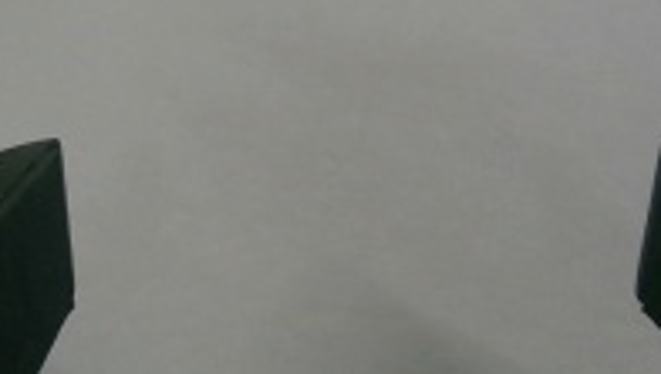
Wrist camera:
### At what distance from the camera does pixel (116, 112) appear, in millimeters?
Roughly 163 millimeters.

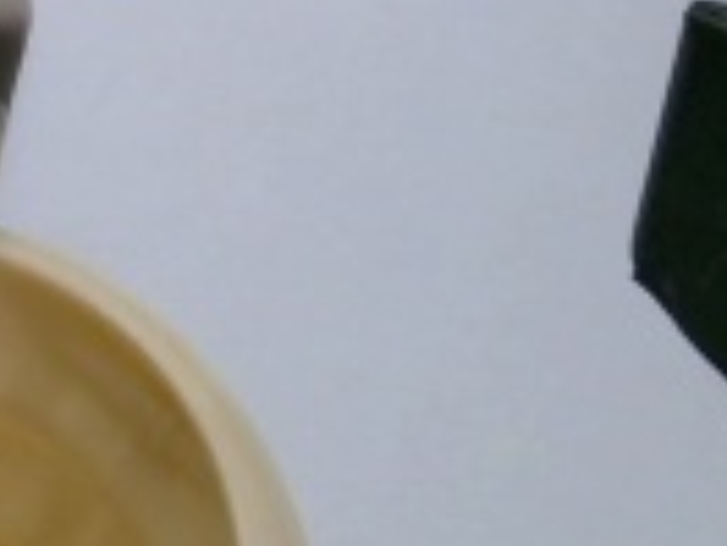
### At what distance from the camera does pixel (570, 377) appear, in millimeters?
Roughly 316 millimeters.

